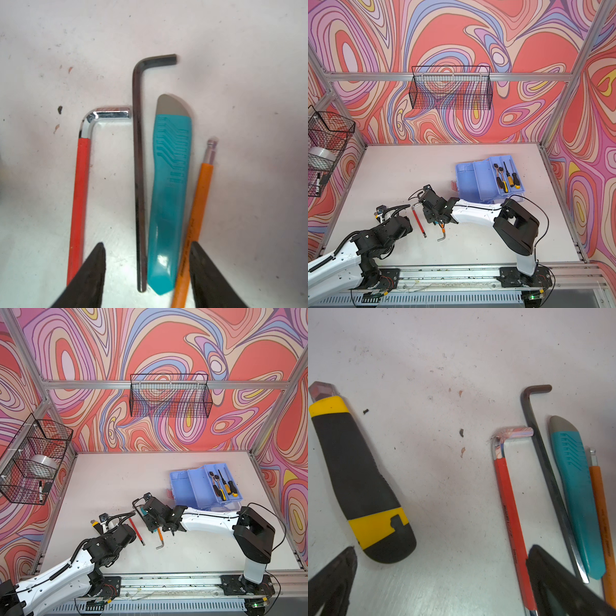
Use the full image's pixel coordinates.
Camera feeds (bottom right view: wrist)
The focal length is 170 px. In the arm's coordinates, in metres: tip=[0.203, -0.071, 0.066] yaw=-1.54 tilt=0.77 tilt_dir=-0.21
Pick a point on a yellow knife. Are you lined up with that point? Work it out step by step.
Yellow knife: pixel (357, 479)
Spot straight below the gripper: (422, 541)
Gap right in the image ~ -0.055 m
Gap up in the image ~ 0.047 m
Image right, in the arm's axes = (cos(yaw), sin(yaw)) = (cos(-1.54), sin(-1.54)) = (0.031, -1.000)
Image up, in the arm's axes = (-sin(yaw), cos(yaw)) = (1.000, 0.031)
Move = gap right * image right + gap up * image up = -0.055 * (0.031, -1.000) + 0.047 * (1.000, 0.031) = (0.045, 0.056) m
Goal = tip + move = (0.203, -0.071) + (0.045, 0.056) = (0.248, -0.015) m
Distance to move = sqrt(0.045**2 + 0.056**2) = 0.072 m
Lined up (within 0.02 m)? 0.072 >= 0.02, so no
